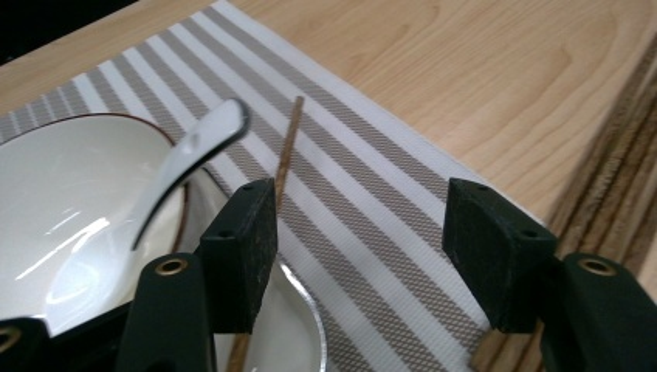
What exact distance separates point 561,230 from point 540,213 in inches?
0.49

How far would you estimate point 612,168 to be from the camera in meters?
0.165

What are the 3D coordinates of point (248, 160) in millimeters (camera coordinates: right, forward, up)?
(-49, 206, 16)

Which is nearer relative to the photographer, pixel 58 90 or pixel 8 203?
pixel 8 203

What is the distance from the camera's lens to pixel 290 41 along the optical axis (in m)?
0.266

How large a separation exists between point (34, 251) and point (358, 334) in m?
0.147

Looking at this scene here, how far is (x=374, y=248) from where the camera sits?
0.166 metres

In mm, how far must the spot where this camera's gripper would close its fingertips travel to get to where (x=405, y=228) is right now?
64

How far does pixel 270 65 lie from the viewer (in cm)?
25.2

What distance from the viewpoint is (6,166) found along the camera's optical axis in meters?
0.138

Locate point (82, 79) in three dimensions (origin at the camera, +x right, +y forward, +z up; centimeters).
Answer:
(-20.4, 27.7, 8.9)

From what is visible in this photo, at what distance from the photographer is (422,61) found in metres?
0.233

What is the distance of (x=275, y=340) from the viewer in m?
0.147

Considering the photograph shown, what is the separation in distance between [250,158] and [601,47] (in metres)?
0.238

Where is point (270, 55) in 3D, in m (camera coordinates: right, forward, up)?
(-0.045, 0.259, 0.102)

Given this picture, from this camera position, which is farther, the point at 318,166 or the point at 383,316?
the point at 318,166

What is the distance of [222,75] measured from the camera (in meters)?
0.254

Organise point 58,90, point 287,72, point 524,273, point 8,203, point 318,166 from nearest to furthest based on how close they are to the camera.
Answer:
point 524,273 < point 8,203 < point 318,166 < point 287,72 < point 58,90

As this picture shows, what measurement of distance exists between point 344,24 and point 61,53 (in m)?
0.258

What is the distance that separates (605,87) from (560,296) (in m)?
0.197

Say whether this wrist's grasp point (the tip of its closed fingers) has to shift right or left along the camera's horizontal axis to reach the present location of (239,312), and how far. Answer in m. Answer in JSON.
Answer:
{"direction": "left", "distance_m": 0.029}

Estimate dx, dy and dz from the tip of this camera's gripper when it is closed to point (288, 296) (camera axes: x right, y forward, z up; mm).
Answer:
(-28, 39, -43)

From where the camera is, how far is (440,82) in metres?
0.220

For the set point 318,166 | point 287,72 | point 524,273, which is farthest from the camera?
point 287,72

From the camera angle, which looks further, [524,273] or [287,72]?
[287,72]

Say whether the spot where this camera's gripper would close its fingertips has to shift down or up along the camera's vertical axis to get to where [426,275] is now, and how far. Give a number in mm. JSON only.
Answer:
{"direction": "down", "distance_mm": 34}

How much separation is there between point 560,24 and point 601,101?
0.077 m
